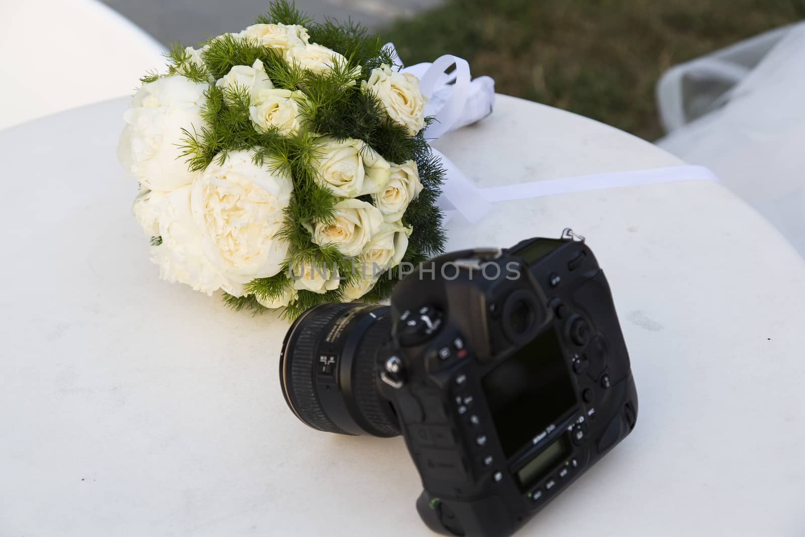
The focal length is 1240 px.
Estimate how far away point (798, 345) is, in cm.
82.8
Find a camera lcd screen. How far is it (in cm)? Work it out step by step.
Pixel: (528, 392)
Edges: (504, 452), (555, 332)
Size in pixels = sqrt((555 - 504)^2 + (452 - 332)^2) = 130 px
Physical size: about 7.4 cm
Depth = focal length * physical size / size in pixels = 1240 * 7.4 / 130 = 70.6 cm
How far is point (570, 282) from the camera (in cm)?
74.0
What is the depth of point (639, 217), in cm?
95.1
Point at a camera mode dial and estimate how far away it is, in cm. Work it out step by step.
Pixel: (418, 325)
Edges: (398, 337), (440, 311)
Size in pixels = sqrt((440 - 398)^2 + (337 - 311)^2) = 49 px
Physical size: about 2.8 cm
Depth = focal length * physical size / size in pixels = 1240 * 2.8 / 49 = 70.9 cm
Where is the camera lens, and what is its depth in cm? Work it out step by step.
Pixel: (337, 369)
Edges: (328, 304), (347, 433)
Size in pixels = sqrt((347 - 328)^2 + (433 - 304)^2) = 130 px
Physical size: about 8.0 cm
Depth = focal length * physical size / size in pixels = 1240 * 8.0 / 130 = 76.3 cm
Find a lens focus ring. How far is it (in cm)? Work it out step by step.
Pixel: (307, 365)
Edges: (304, 421), (312, 308)
Size in pixels = sqrt((312 - 304)^2 + (421 - 308)^2) = 113 px
Physical size: about 7.0 cm
Depth = focal length * physical size / size in pixels = 1240 * 7.0 / 113 = 76.8 cm
